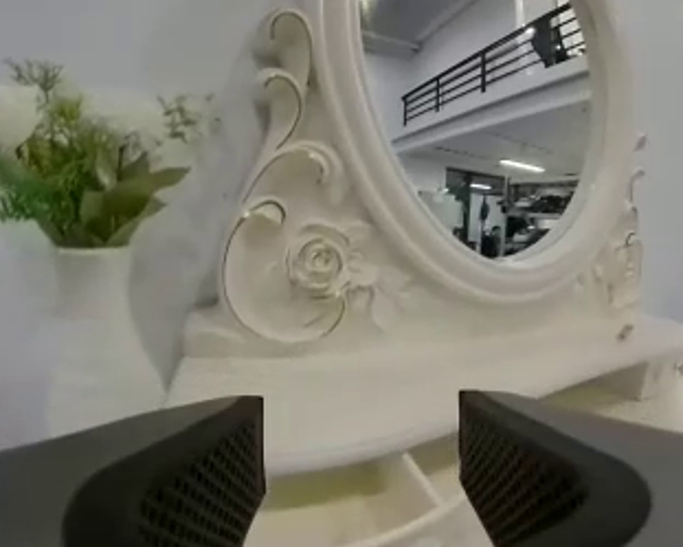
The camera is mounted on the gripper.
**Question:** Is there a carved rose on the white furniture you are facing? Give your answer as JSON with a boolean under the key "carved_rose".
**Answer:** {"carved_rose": true}

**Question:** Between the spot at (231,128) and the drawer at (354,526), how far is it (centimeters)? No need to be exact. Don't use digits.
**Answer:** thirty-six centimetres

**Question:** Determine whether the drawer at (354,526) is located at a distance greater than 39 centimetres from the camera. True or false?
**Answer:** false

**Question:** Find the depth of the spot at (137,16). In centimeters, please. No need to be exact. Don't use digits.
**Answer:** twenty-four centimetres

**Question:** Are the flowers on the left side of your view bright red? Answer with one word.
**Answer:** No

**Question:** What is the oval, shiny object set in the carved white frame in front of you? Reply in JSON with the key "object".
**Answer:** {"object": "mirror"}

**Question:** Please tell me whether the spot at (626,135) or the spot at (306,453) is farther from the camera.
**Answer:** the spot at (626,135)

